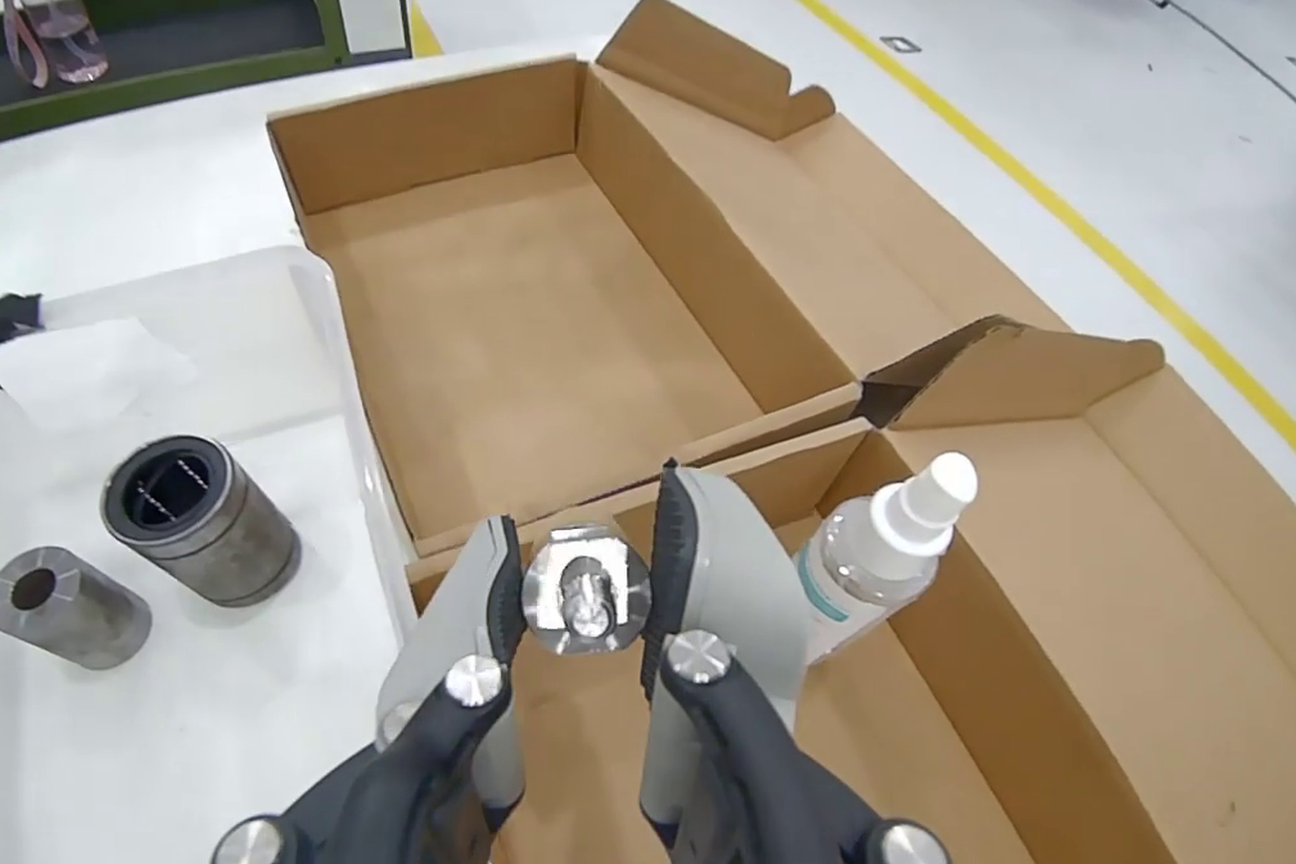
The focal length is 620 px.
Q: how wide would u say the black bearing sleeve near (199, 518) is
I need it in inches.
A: Best guess: 2.0 in.
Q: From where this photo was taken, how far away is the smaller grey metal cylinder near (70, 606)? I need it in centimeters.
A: That's 23.4 cm.
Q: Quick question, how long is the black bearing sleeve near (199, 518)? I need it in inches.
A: It's 3.2 in long.
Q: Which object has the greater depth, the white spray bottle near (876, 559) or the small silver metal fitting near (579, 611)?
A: The white spray bottle.
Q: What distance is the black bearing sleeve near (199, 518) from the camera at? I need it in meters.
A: Close to 0.231 m.
